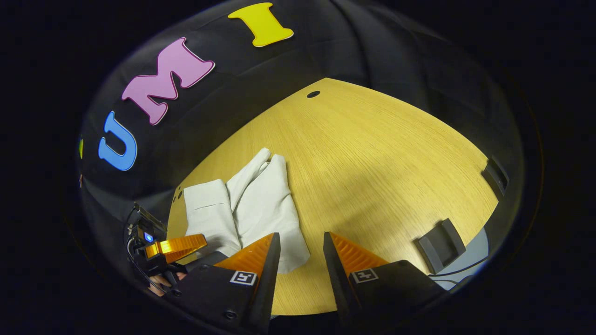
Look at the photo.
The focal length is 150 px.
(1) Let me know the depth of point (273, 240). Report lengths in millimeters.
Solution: 133
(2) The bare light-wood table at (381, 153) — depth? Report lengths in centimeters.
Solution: 22.0
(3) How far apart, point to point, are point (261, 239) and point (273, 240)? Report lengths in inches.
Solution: 0.5
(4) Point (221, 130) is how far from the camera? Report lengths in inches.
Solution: 23.0
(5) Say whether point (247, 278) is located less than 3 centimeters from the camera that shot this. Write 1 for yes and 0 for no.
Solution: 0
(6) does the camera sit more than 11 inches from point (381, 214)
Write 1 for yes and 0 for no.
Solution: 0
